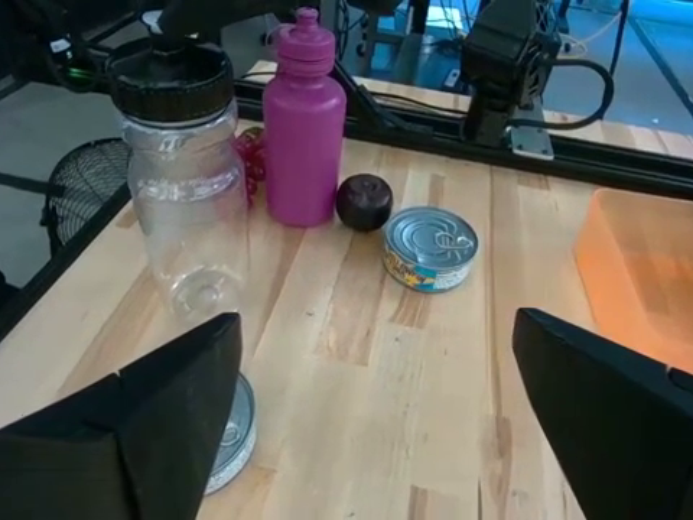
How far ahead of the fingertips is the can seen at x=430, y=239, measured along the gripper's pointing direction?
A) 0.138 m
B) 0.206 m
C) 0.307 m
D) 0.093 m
C)

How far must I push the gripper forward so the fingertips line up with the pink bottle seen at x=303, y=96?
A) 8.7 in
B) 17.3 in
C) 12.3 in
C)

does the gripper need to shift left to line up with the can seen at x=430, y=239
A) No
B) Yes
A)

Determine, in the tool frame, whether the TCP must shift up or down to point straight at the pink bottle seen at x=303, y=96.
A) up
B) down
A)

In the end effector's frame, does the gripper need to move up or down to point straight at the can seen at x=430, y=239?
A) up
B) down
B)

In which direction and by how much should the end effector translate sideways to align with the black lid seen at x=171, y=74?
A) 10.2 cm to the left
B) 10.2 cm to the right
A)

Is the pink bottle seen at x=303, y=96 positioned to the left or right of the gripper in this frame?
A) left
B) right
A)

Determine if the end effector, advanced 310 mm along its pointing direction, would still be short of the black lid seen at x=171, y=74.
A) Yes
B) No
B)

